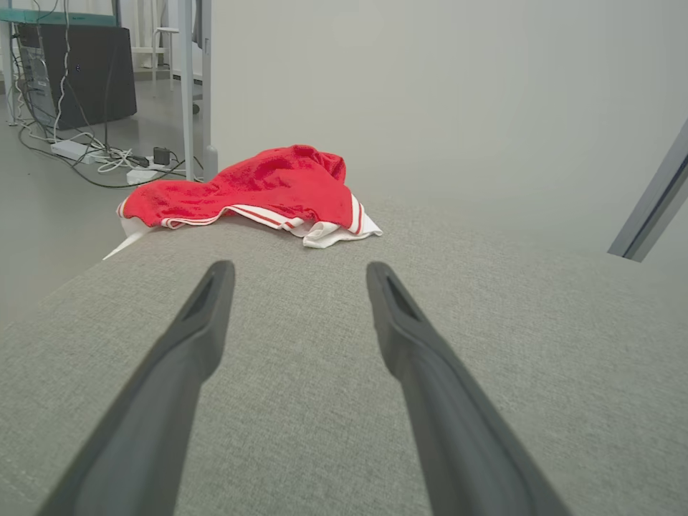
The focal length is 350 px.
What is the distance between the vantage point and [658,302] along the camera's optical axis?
0.356 m

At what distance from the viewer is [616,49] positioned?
59.2 cm

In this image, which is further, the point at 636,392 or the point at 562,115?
the point at 562,115

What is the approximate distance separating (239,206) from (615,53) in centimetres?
67.3

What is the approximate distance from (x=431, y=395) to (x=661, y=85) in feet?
2.616

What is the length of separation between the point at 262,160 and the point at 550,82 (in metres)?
0.554

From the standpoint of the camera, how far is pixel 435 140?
75.9cm

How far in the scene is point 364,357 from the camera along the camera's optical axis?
245mm

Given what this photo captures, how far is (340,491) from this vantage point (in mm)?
180

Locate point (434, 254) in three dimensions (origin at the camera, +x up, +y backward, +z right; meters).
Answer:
(0.003, -0.365, 0.091)

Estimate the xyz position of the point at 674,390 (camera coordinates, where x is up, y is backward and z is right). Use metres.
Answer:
(-0.093, -0.257, 0.231)

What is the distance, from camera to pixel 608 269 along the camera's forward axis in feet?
1.321

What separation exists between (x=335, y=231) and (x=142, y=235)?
0.229 metres

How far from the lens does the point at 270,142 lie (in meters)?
0.897

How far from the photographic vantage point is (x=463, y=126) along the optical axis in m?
0.728

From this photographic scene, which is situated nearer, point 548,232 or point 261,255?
point 261,255

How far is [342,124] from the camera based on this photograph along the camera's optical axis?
81.3 centimetres

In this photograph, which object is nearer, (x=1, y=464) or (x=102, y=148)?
(x=1, y=464)

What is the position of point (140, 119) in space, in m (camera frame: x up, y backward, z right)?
(0.889, -2.101, -1.297)

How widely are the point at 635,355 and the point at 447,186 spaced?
0.563 meters

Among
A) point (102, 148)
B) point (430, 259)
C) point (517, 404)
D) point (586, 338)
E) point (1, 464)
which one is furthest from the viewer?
point (102, 148)

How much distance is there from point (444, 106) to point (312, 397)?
0.678 meters

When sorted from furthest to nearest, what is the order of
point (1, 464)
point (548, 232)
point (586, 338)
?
point (548, 232) → point (586, 338) → point (1, 464)
